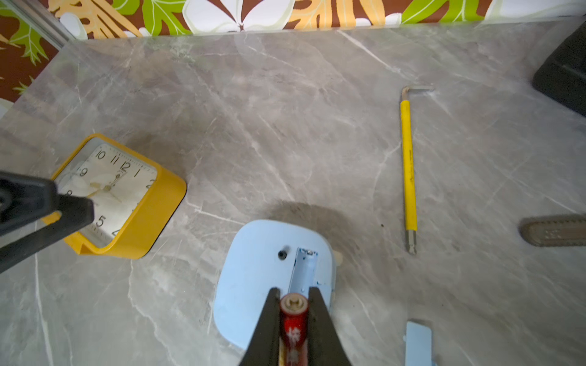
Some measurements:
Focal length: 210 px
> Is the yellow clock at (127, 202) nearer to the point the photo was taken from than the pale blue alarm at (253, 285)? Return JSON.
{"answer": false}
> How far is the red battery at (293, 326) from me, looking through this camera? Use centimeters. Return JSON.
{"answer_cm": 7.3}
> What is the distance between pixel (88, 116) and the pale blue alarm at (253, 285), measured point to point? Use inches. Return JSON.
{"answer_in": 16.1}
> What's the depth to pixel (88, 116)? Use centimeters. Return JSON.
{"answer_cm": 34.9}
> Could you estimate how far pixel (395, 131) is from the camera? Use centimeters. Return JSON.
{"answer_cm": 23.4}
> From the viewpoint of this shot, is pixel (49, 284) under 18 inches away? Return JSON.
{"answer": true}
